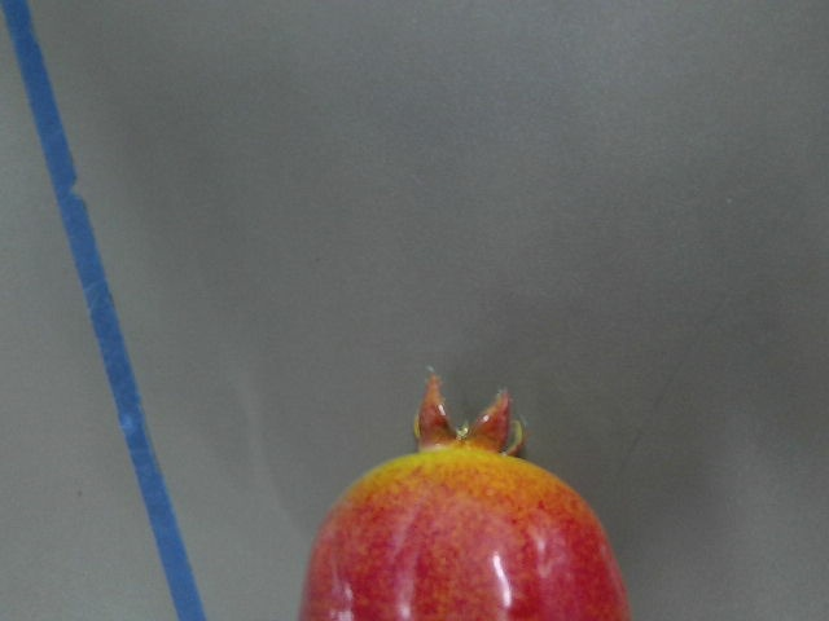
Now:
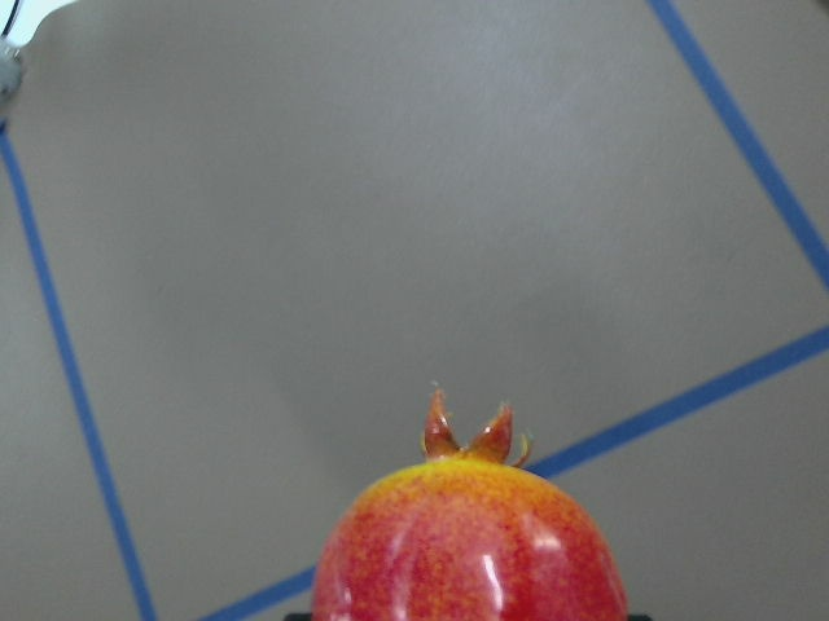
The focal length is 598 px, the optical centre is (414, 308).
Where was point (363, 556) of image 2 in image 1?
moved
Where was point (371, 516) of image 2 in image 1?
moved
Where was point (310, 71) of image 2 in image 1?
out of view
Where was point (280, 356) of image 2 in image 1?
out of view
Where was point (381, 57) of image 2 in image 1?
out of view
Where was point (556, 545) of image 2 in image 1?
moved
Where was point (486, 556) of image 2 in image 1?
moved
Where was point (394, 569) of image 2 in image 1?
moved
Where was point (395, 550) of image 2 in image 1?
moved
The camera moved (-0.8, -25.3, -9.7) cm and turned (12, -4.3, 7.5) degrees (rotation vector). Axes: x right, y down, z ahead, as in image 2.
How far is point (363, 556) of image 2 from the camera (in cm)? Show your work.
Match in image 1: it moved, so can't triangulate
Estimated depth ≈ 13.7 cm
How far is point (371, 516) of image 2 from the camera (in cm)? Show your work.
Match in image 1: it moved, so can't triangulate
Estimated depth ≈ 14.4 cm
